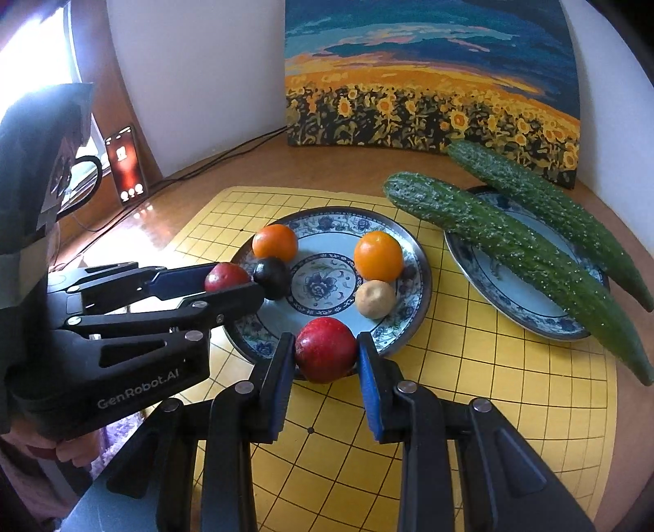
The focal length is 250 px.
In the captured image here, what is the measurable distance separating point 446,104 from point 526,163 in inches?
5.78

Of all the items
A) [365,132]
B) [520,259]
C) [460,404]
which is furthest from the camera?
[365,132]

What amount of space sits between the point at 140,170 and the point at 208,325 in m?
0.462

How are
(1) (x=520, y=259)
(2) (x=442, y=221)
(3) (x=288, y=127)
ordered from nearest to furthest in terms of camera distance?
(1) (x=520, y=259)
(2) (x=442, y=221)
(3) (x=288, y=127)

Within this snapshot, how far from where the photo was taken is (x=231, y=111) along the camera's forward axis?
395mm

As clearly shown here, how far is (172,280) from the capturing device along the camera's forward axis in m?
0.134

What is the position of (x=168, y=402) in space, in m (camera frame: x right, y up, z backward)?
(-0.054, -0.043, -0.065)

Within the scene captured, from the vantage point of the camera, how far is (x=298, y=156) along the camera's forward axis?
354mm

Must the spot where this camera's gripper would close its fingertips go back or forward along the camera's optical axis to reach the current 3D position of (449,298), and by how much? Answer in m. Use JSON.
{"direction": "forward", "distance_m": 0.030}

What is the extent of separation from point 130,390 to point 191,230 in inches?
9.66

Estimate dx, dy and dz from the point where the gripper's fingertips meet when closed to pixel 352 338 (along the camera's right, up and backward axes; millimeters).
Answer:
(10, 8, 19)

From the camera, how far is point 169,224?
0.951 ft

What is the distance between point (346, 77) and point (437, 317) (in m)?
0.357

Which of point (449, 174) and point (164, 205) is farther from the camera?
point (164, 205)

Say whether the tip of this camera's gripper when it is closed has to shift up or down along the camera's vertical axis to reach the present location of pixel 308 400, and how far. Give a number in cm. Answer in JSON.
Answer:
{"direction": "down", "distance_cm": 3.4}

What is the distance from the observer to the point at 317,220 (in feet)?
0.709

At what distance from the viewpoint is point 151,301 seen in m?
0.196

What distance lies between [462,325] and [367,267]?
0.074 m

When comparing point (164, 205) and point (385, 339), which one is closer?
point (385, 339)

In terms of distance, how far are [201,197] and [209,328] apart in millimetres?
287

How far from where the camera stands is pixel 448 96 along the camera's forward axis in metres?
0.259

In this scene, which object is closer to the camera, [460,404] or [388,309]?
[460,404]

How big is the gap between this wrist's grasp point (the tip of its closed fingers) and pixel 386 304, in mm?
40

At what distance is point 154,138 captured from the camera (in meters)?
0.367

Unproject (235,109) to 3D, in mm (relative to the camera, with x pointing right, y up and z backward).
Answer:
(-179, 323, -394)

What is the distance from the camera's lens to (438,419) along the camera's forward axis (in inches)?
2.38

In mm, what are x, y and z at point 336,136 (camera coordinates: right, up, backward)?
(14, 216, -352)
